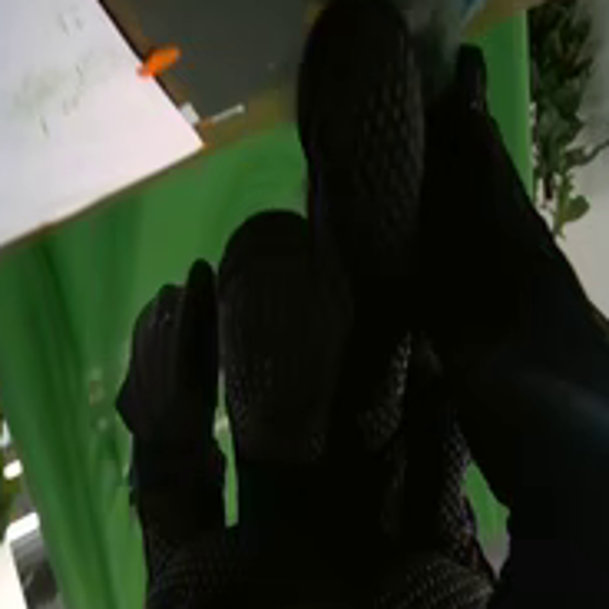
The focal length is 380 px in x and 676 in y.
In this image, is point column 77, row 296 over 0.5 m away from the camera? Yes or no?
=> Yes.
farther from camera: point column 143, row 107 or point column 71, row 312? Reply in plain English.
=> For point column 143, row 107 versus point column 71, row 312, the deeper object is point column 71, row 312.
How far is it from point column 54, row 465 over to point column 223, row 167 (meters)? Reply in plain English.
=> Point column 54, row 465 and point column 223, row 167 are 0.80 m apart.
So how far away from us is point column 77, row 455 in this picture (meters)? Reply in plain English.
=> Point column 77, row 455 lies at roughly 1.25 m from the camera.
Give me the range from the camera to point column 54, row 465. Report lengths in meters. Reply in plain English.
=> From where the picture was taken, point column 54, row 465 is about 1.23 m away.
